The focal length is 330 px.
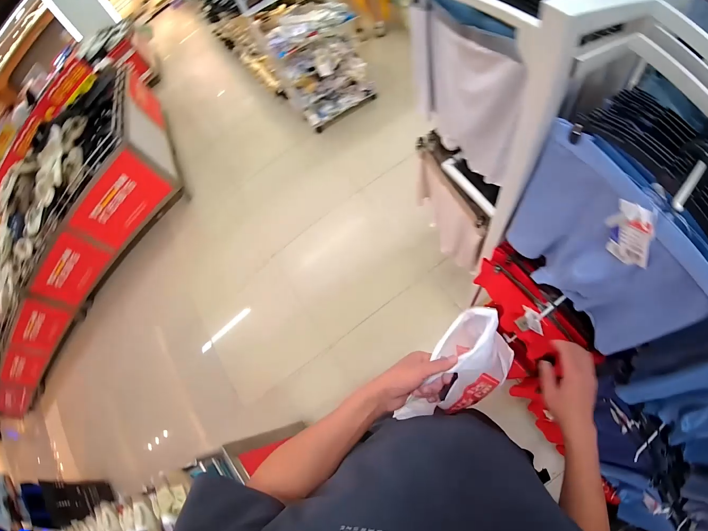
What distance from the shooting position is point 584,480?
279mm

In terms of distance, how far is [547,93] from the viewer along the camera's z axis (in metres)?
0.26

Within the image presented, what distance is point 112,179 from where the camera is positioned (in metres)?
1.50

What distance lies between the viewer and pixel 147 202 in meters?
1.79

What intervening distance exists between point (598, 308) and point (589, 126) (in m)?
0.31

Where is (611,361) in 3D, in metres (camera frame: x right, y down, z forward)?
(0.509, 0.191, 0.484)

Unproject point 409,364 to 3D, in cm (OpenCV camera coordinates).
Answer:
(7.8, 14.1, 44.6)

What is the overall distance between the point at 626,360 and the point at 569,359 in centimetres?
24.6

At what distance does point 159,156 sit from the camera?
5.561 ft

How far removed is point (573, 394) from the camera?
1.142 ft

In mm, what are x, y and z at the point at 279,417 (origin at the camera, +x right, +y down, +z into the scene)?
(-450, 864, 1700)

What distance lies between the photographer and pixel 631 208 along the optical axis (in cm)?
26.0

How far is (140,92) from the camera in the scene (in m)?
1.81

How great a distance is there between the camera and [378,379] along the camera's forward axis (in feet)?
1.40
